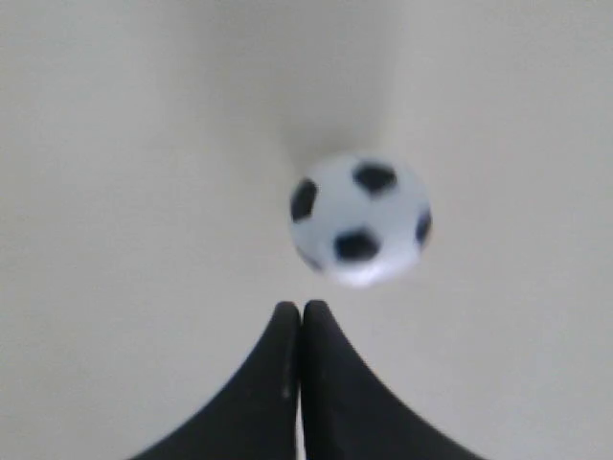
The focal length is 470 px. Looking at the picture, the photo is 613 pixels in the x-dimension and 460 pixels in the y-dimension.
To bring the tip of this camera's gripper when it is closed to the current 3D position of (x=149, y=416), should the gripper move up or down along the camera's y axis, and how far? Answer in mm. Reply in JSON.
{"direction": "down", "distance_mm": 31}

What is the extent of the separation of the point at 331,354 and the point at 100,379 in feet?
0.270

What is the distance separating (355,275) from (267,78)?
0.061 metres

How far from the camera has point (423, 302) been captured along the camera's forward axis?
0.149 metres

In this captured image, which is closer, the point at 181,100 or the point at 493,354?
the point at 181,100

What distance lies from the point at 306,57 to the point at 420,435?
0.278ft

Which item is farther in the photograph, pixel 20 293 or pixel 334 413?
pixel 20 293

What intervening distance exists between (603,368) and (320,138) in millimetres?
143

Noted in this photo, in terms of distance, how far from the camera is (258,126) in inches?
4.66

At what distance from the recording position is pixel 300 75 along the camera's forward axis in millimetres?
115

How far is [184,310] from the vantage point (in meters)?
0.134

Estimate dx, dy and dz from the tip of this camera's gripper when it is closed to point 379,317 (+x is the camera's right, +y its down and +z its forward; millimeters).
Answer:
(24, 2, 28)

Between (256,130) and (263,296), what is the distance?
0.160ft

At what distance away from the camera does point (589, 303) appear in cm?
16.2

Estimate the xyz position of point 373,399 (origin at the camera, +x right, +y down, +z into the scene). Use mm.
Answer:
(11, 30, 75)

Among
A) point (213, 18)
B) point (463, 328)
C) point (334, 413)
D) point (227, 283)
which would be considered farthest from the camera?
point (463, 328)

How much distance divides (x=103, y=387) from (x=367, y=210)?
92 mm

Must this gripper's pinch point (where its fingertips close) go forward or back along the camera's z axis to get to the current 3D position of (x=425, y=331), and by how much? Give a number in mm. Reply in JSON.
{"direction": "forward", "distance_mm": 33}

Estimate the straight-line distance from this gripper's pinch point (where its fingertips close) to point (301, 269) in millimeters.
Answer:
22

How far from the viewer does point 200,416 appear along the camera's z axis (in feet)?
0.228

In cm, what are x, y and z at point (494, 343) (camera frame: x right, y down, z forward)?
(6.4, 4.5, 16.2)

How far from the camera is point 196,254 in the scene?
0.423 feet

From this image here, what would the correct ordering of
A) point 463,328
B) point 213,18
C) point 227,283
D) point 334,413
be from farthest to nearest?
point 463,328, point 227,283, point 213,18, point 334,413

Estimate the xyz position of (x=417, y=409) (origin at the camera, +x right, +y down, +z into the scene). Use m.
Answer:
(0.039, 0.069, 0.166)

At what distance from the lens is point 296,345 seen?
93 mm

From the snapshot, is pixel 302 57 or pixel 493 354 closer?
pixel 302 57

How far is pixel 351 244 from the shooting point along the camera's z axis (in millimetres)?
133
